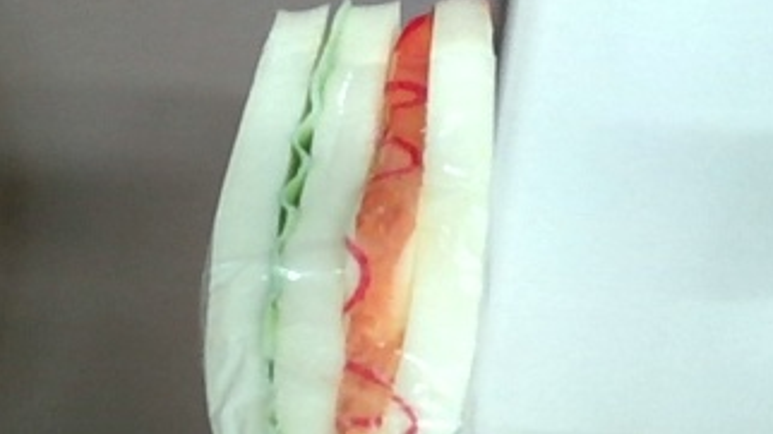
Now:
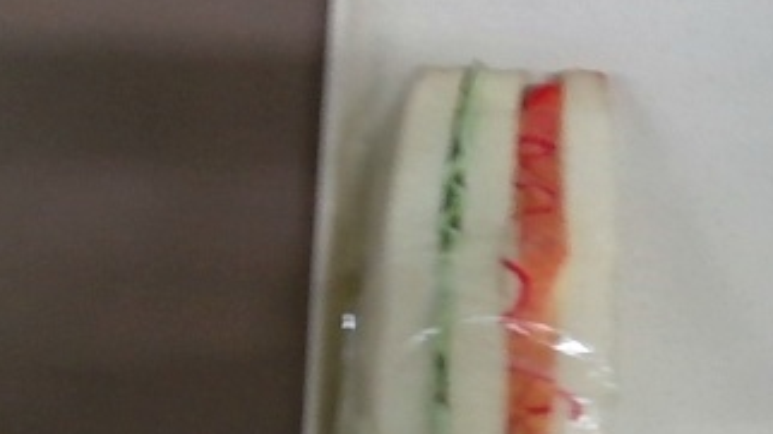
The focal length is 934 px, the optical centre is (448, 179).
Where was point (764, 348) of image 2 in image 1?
[733, 254]
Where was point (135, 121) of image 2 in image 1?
hidden
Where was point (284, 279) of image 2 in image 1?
hidden
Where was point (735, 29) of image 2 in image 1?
[722, 66]
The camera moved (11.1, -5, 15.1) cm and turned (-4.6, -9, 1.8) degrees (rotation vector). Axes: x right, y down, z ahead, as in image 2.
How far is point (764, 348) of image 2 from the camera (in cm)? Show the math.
Match in image 1: (733, 254)
Lens distortion: small
Without the rotation = (733, 254) rotated by (4.6, 9, -1.8) degrees = (903, 169)
Shift in y = 169 - 348 = -179 px
Pixels from centre = 169 - 179 = -10 px
Depth = (focal length * move down - pixels from centre * move ahead) / shift = (934 * (-5) - (-10) * 15.1) / (-179) = (-4670 - (-151)) / (-179) = -4519 / (-179) = 25.2 cm
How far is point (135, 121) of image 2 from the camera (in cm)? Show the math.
Match in image 1: hidden, so can't triangulate
Estimated depth ≈ 24.3 cm
